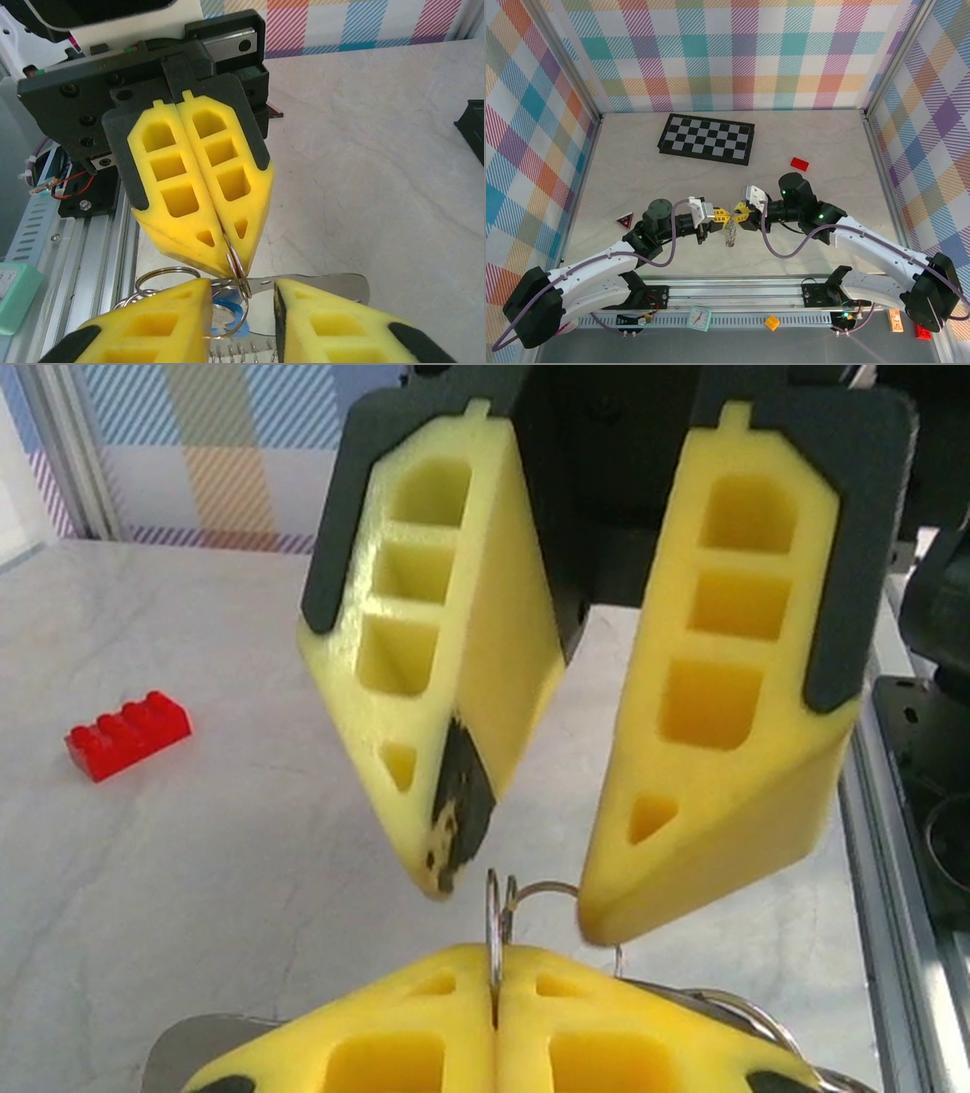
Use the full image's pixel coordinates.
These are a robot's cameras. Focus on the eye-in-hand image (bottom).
I need the width of the red flat brick near [129, 736]. Use millimetres. Leave out the unit.
33
